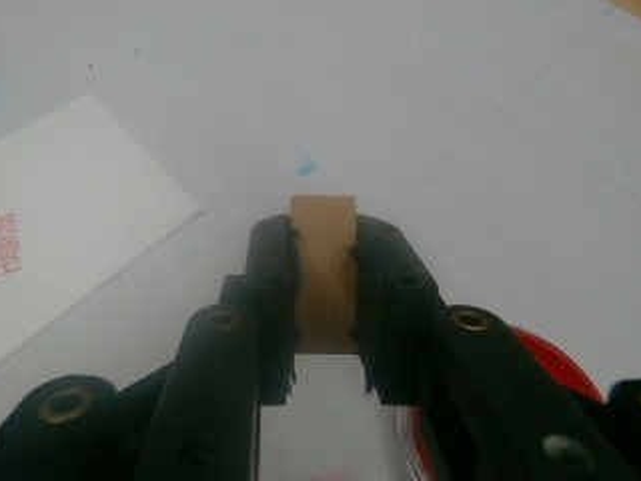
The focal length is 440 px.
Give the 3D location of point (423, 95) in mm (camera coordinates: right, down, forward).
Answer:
(61, -87, 265)

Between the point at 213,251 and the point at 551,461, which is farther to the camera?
the point at 213,251

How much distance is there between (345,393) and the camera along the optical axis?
0.588 ft

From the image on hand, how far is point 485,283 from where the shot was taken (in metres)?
0.211

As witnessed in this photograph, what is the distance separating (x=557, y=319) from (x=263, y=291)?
0.582ft

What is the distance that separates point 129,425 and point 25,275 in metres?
0.162

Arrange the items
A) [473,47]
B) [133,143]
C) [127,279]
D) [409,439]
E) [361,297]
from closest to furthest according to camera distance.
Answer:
[361,297] < [409,439] < [127,279] < [133,143] < [473,47]

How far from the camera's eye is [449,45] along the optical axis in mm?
289

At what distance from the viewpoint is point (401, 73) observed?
27.1 cm

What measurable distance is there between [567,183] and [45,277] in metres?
0.268

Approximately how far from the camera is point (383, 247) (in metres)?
0.093

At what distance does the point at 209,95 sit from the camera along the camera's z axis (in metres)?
0.245

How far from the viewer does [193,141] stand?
0.229 meters

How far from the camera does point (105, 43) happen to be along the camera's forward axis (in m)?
0.256

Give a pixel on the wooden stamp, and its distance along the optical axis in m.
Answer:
(323, 265), 0.099 m

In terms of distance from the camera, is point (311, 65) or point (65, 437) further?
point (311, 65)

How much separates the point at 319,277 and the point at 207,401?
0.046 meters

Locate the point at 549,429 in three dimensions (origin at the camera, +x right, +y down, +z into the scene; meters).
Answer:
(0.027, 0.022, 0.053)
